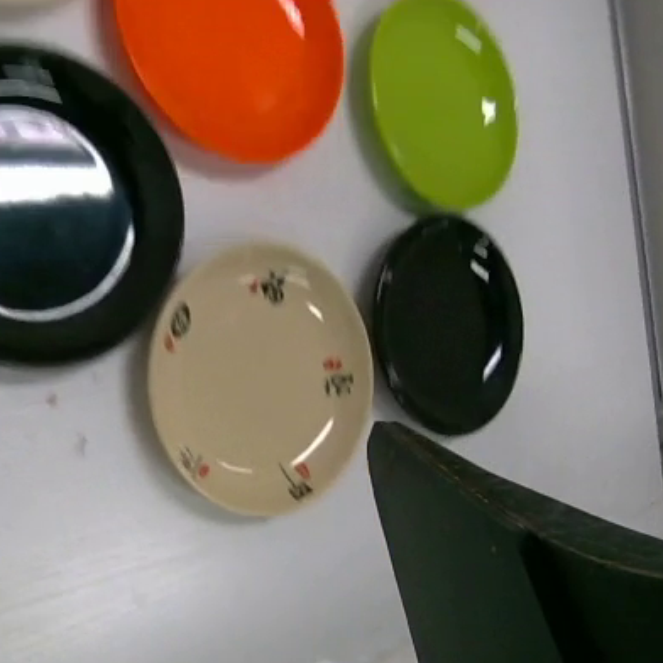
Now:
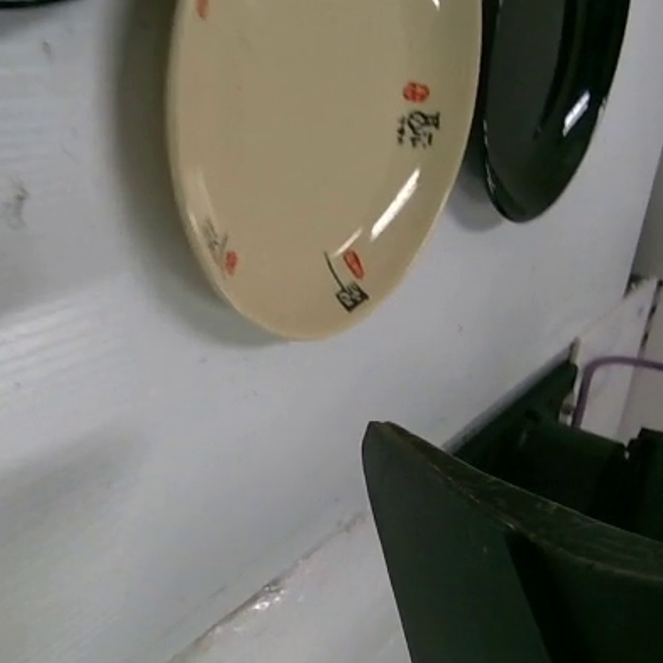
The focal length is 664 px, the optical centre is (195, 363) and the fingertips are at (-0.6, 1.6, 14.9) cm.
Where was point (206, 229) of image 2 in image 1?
[182, 454]
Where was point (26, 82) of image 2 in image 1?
[86, 392]
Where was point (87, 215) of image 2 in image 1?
[118, 449]
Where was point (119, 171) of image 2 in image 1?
[134, 427]
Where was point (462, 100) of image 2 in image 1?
[363, 366]
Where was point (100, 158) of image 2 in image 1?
[124, 421]
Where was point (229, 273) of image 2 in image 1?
[201, 476]
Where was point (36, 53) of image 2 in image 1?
[90, 379]
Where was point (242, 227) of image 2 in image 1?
[211, 451]
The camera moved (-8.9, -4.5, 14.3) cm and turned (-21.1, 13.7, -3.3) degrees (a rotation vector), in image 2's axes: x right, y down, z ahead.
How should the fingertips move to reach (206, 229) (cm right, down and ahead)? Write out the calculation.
In image 1: (182, 454)
Lens distortion: small
Without the rotation = (182, 454) rotated by (21.1, -13.7, 3.3) degrees = (18, 198)
Shift in x = 18 - 206 = -188 px
Pixels from centre = 18 - 195 = -177 px
Depth = (focal length * move right - pixels from centre * move ahead) / shift = (664 * (-8.9) - (-177) * 14.3) / (-188) = (-5909.6 - (-2531.1)) / (-188) = -3378.5 / (-188) = 18.0 cm
Right of the camera = (x - centre x) * depth / focal length = (206 - 195) * 18.0 / 664 = 0.3 cm
Down from the camera = (y - centre y) * depth / focal length = (229 - 363) * 18.0 / 664 = -3.6 cm
From the fingertips = (right, down, depth) - fingertips = (0.3, -3.6, 18.0) - (-0.6, 1.6, 14.9) = (0.9, -5.2, 3.1) cm
Between the fingers? no
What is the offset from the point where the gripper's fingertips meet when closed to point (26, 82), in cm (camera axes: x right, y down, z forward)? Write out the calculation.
In image 1: (86, 392)
Lens distortion: small
Without the rotation = (86, 392) rotated by (21.1, -13.7, 3.3) degrees = (-95, 118)
Shift in x = -95 - 26 = -121 px
Pixels from centre = -95 - 195 = -290 px
Depth = (focal length * move right - pixels from centre * move ahead) / shift = (664 * (-8.9) - (-290) * 14.3) / (-121) = (-5909.6 - (-4147)) / (-121) = -1762.6 / (-121) = 14.6 cm
Right of the camera = (x - centre x) * depth / focal length = (26 - 195) * 14.6 / 664 = -3.7 cm
Down from the camera = (y - centre y) * depth / focal length = (82 - 363) * 14.6 / 664 = -6.2 cm
From the fingertips = (right, down, depth) - fingertips = (-3.7, -6.2, 14.6) - (-0.6, 1.6, 14.9) = (-3.1, -7.8, -0.3) cm
Between the fingers? no
